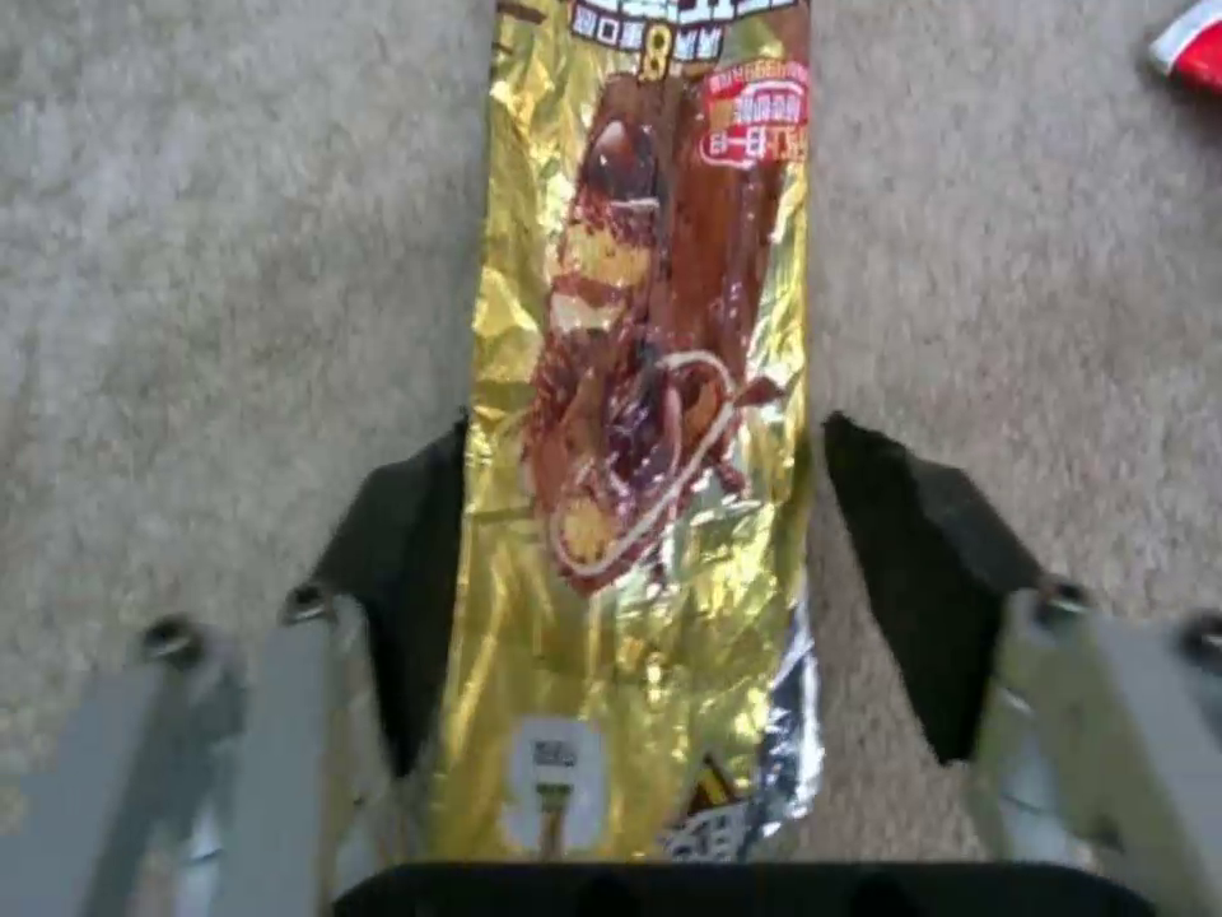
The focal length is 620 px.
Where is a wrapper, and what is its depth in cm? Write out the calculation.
Location: (635, 445)
Edge pixels: (470, 429), (810, 429)
Span in the image = 810 − 470 = 340 px
True span ≈ 6.5 cm
Distance from the camera = focal length × true span ÷ span in the image = 620 × 6.5 ÷ 340 = 11.9 cm
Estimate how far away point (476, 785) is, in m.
0.104
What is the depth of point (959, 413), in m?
0.143
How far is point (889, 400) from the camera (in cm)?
14.2
